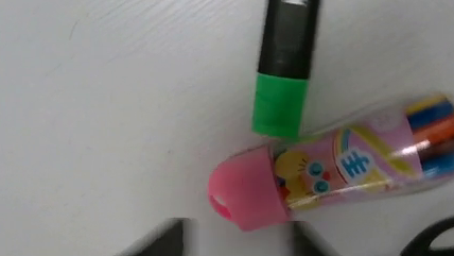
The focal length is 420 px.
In this image, the depth of the green-capped marker at (286,19) is roughly 7.9 inches.
Taken left-right from the claw, the pink tube at (345,167) is located 2.0 inches right.
In the pointing direction, the distance still to close between the jaws and the pink tube at (345,167) is 2.1 inches.
The arm's lateral step to align the jaws with the green-capped marker at (286,19) is 0.8 inches right.
